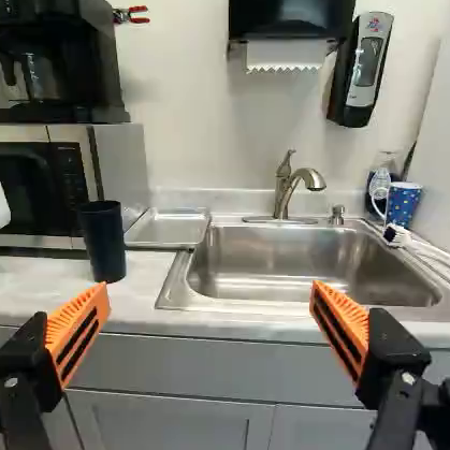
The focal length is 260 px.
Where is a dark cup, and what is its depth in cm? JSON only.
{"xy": [102, 244], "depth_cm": 53.3}
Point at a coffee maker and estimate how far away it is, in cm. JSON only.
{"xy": [59, 43], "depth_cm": 60.8}
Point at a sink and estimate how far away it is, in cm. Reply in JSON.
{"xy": [305, 267], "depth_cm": 88.8}
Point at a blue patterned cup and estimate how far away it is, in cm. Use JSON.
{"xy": [403, 204], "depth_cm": 78.8}
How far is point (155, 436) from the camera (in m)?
0.564
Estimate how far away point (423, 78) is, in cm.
78.2
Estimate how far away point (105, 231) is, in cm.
52.1
